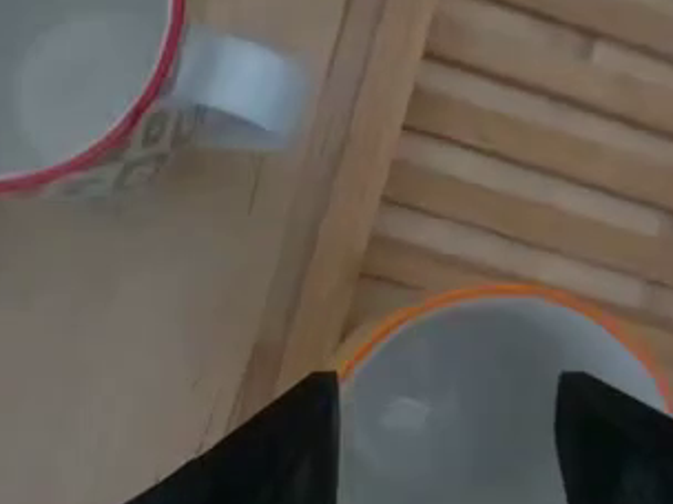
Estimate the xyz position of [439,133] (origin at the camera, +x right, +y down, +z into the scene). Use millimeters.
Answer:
(37, -42, 255)

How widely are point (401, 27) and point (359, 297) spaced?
94mm

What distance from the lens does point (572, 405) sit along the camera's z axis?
9.6 cm

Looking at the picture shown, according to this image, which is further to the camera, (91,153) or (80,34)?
(80,34)

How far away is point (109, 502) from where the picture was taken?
0.824ft

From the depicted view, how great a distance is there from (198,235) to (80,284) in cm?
4.3

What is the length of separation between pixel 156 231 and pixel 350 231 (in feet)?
0.224

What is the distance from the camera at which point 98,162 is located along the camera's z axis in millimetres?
168

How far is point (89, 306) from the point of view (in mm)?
253

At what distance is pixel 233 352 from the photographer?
25.4 centimetres

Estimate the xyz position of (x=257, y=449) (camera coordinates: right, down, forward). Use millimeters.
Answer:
(-8, 21, 78)

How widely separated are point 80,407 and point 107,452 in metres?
0.018

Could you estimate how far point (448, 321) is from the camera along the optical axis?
0.530 feet

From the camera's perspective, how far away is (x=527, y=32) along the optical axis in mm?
260

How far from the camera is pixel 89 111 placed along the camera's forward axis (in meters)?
0.254

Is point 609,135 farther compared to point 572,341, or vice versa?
point 609,135

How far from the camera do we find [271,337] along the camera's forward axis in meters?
0.255

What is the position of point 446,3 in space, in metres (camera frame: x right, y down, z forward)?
(0.040, -0.089, 0.258)

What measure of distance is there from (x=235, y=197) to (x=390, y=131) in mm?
59

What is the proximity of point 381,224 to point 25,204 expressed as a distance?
0.122m

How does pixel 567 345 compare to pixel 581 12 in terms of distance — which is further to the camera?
pixel 581 12
